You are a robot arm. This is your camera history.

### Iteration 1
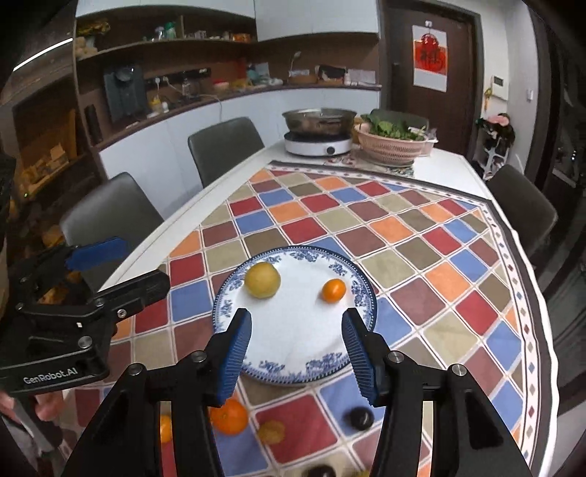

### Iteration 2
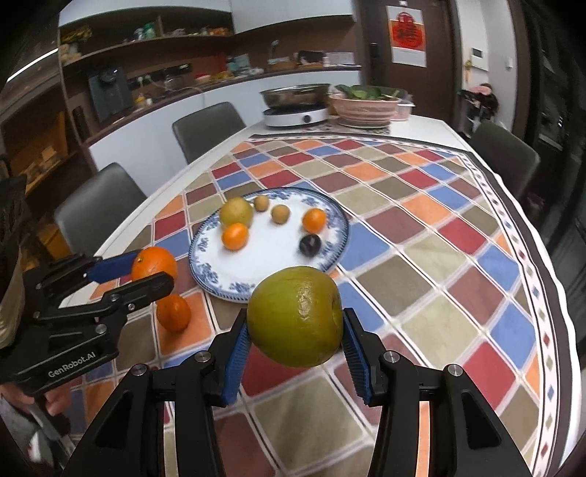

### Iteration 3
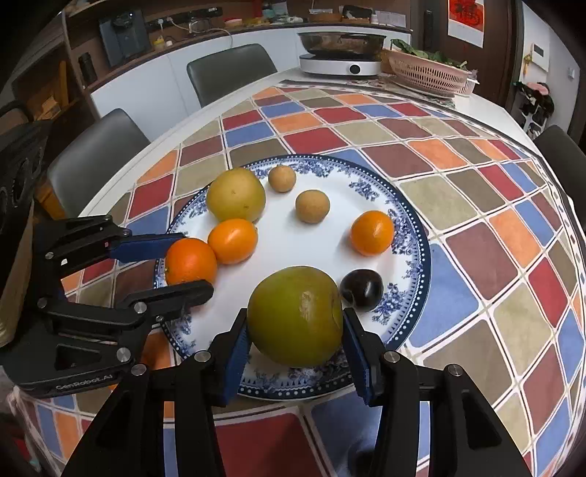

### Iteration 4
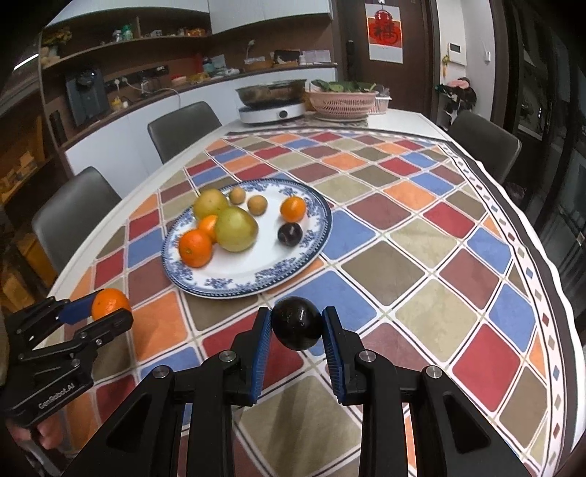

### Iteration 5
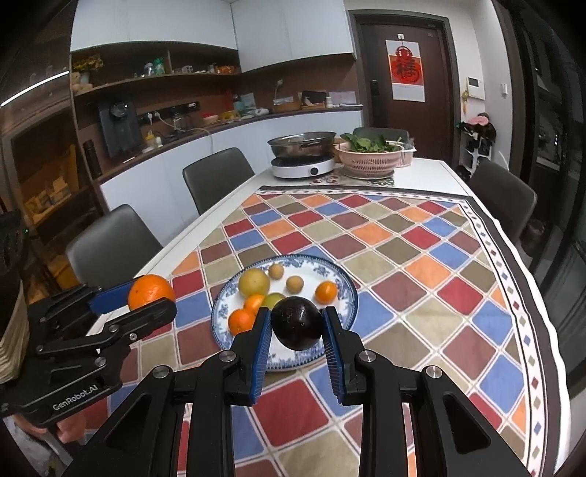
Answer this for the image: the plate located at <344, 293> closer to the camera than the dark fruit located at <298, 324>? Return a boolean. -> False
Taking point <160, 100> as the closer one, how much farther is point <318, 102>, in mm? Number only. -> 550
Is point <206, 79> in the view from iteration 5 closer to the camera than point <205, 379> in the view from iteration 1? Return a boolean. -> False
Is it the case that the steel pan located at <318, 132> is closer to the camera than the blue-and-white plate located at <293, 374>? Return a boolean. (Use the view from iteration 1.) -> False
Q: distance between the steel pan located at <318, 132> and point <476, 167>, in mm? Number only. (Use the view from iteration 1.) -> 1799
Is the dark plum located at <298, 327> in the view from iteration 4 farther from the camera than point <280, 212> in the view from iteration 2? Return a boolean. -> False
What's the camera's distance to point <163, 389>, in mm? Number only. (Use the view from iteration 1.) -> 61
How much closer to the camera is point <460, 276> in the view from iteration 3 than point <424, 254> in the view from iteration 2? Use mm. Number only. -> 105
